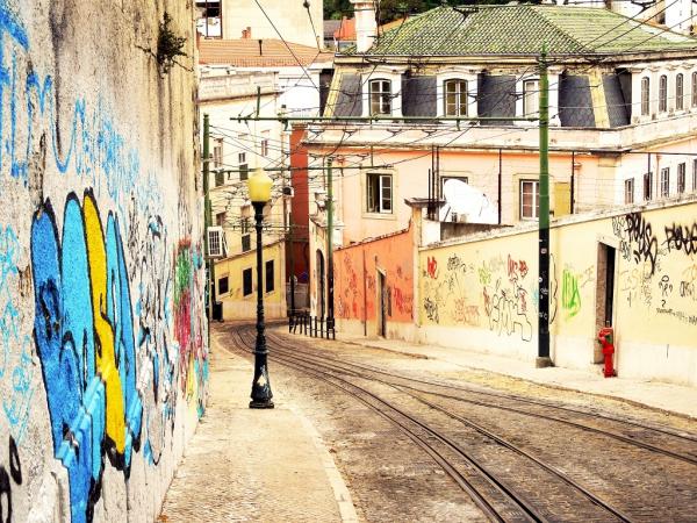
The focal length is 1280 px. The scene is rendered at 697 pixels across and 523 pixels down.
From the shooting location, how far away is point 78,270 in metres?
6.82

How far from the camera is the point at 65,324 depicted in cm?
640

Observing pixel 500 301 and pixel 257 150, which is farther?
pixel 257 150

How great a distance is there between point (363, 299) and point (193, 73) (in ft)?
96.0

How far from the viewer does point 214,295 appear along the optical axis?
6081 centimetres

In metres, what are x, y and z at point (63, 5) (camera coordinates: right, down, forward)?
(-1.46, -1.31, 6.55)

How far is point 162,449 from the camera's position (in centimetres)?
1127

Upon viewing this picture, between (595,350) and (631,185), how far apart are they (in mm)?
19940

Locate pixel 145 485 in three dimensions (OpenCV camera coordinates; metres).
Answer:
(-1.54, 1.70, 9.75)

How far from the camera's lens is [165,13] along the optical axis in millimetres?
12656

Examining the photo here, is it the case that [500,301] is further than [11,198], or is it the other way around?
[500,301]

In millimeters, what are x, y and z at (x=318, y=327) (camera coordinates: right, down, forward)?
(-1277, 2829, 55312)

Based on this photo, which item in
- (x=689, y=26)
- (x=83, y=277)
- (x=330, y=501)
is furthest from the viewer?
(x=689, y=26)

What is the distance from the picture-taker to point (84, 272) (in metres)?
7.04

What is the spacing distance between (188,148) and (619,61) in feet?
96.6

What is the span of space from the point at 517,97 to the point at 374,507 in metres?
32.6

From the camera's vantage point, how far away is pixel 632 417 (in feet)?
57.3

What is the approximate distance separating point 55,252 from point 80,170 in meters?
1.09

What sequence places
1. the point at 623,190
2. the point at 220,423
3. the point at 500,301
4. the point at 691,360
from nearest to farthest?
the point at 220,423 < the point at 691,360 < the point at 500,301 < the point at 623,190

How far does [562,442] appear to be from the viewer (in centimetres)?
1565

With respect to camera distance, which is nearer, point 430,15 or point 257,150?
point 430,15

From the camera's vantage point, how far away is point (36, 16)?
226 inches

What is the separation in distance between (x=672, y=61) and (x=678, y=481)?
116 ft
